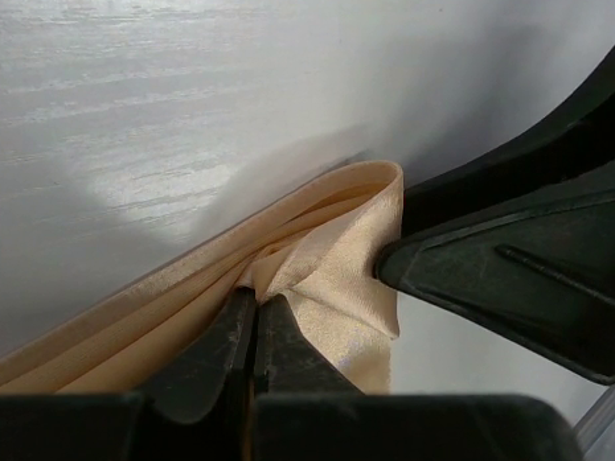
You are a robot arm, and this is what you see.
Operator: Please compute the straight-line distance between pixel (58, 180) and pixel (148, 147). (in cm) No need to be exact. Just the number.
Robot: 2
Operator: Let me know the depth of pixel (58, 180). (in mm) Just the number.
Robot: 105
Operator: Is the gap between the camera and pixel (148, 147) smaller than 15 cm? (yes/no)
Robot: Yes
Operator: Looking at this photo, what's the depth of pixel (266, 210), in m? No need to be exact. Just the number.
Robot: 0.15
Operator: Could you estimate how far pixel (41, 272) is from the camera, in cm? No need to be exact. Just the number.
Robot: 11
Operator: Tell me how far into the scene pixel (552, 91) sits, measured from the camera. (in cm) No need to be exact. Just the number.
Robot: 25
